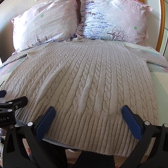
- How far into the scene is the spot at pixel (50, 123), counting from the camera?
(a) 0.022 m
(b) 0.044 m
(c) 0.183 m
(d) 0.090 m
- (d) 0.090 m
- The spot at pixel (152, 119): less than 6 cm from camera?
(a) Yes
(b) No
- (b) No
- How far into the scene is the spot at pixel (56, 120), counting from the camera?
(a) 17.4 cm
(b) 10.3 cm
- (b) 10.3 cm
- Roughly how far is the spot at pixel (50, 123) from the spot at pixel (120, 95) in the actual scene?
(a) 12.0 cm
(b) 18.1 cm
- (a) 12.0 cm
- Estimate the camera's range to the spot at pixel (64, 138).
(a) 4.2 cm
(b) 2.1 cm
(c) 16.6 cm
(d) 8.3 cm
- (d) 8.3 cm
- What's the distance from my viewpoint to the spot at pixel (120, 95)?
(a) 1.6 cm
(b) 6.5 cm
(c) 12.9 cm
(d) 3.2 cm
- (c) 12.9 cm
